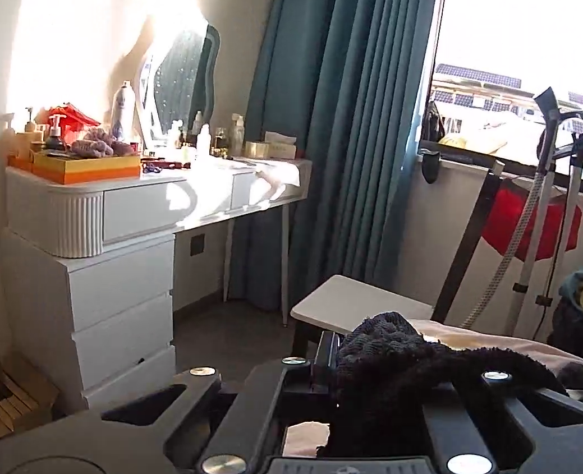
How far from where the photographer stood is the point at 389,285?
1897 mm

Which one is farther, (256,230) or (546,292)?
(256,230)

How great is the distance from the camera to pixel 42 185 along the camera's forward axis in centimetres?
87.0

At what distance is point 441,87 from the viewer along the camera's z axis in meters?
1.853

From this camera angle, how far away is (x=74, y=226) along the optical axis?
0.874m

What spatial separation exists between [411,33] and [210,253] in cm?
137.9

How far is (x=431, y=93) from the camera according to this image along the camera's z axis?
187.6 cm

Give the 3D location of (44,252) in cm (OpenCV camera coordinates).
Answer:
(-61.1, 3.3, 90.4)

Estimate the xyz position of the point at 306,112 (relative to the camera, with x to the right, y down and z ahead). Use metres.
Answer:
(0.059, -0.584, 1.916)

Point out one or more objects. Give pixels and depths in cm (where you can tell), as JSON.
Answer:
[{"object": "cardboard box", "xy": [2, 392], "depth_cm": 99.2}, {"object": "garment steamer", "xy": [563, 201]}, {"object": "white stool", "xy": [356, 308]}, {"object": "white dresser", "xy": [120, 302], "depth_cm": 102.5}]

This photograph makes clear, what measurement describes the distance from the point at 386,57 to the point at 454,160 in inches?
21.74

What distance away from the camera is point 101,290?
95.9 cm

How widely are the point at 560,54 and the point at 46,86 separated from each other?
6.786ft

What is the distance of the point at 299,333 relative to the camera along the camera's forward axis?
4.143 ft

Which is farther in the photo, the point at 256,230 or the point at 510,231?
the point at 256,230

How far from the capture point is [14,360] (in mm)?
1091

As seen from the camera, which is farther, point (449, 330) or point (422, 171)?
point (422, 171)

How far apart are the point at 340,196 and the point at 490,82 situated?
91.2 centimetres
